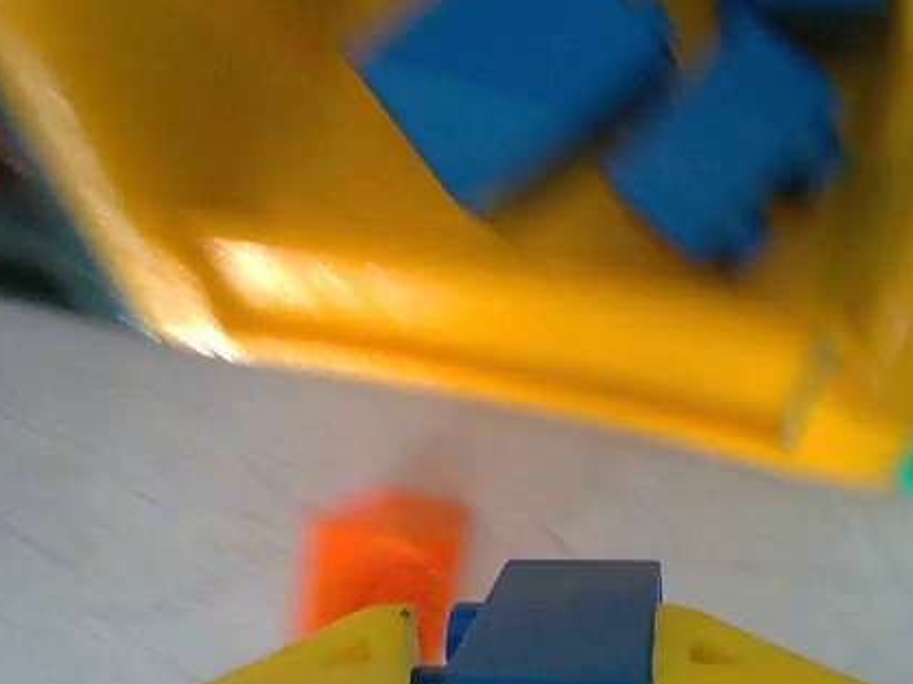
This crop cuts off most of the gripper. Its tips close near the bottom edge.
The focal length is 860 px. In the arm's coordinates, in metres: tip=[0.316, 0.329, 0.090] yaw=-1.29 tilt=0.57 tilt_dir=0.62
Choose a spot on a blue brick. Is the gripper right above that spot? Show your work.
Blue brick: pixel (551, 647)
Spot straight below the gripper: (532, 658)
Gap right in the picture ≈ 0.005 m
Gap up in the picture ≈ 0.006 m
Picture right, in the arm's axes = (cos(yaw), sin(yaw)) = (cos(-1.29), sin(-1.29)) = (0.277, -0.961)
Picture up, in the arm's axes = (-sin(yaw), cos(yaw)) = (0.961, 0.277)
Move = gap right × picture right + gap up × picture up = 0.005 × (0.277, -0.961) + 0.006 × (0.961, 0.277) = (0.007, -0.003) m
New position = tip + move = (0.316, 0.329) + (0.007, -0.003) = (0.323, 0.326) m
Distance to move = √(0.007² + (-0.003)²) = 0.008 m
Lined up (within 0.02 m)? 0.008 < 0.02, so yes
